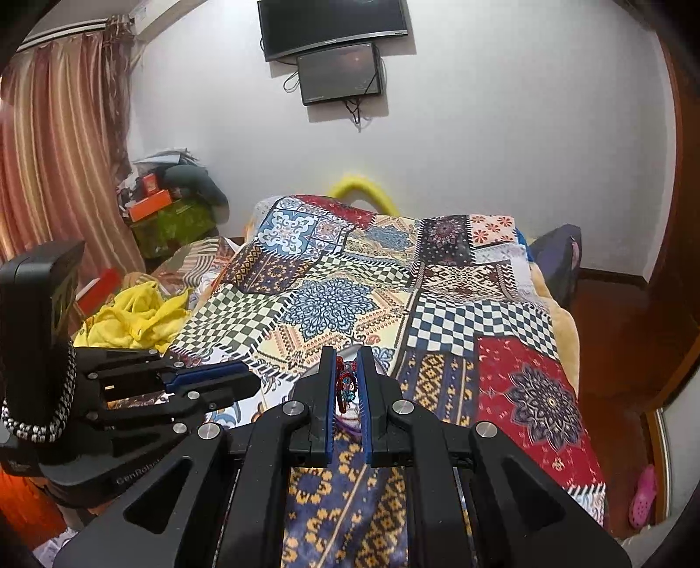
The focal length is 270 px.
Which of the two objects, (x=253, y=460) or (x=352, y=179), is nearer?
(x=253, y=460)

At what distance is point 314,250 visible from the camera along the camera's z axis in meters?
0.617

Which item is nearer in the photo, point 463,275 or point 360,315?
point 360,315

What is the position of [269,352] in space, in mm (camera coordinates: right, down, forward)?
(-91, 81, 330)

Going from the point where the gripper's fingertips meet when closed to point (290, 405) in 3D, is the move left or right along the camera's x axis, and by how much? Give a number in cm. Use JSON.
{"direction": "left", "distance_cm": 1.7}

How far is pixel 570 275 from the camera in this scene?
0.946 metres

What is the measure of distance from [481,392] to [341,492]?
0.539 ft

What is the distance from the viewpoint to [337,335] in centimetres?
33.3

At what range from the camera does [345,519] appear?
0.156m

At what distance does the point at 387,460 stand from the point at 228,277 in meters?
0.621

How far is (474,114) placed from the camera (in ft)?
3.157

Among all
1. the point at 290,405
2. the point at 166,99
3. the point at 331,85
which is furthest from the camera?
the point at 166,99

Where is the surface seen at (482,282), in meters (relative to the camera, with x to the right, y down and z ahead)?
(0.303, -0.015, 0.522)

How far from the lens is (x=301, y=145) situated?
1.313 meters

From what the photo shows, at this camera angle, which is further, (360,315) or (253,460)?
(360,315)

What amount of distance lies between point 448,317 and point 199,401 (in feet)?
1.013

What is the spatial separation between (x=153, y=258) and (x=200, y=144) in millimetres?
831

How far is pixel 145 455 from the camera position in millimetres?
74

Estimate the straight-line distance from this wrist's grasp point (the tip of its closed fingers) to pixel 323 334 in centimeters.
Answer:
21.3

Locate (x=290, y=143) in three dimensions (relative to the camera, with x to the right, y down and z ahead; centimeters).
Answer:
(-27.9, -80.5, 131.7)

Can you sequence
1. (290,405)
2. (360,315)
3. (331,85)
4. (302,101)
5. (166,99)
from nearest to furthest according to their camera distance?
(290,405), (360,315), (331,85), (302,101), (166,99)

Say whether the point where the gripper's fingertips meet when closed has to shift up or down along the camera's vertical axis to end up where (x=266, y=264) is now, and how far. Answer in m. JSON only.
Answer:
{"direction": "up", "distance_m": 0.092}

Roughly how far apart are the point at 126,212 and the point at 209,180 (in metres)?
0.611

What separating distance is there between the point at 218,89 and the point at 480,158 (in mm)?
1547

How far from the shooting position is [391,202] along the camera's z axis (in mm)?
1363

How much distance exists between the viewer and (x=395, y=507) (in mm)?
158

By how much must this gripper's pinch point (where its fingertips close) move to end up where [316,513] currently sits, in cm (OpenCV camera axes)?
(-2.1, 14.8, 3.6)
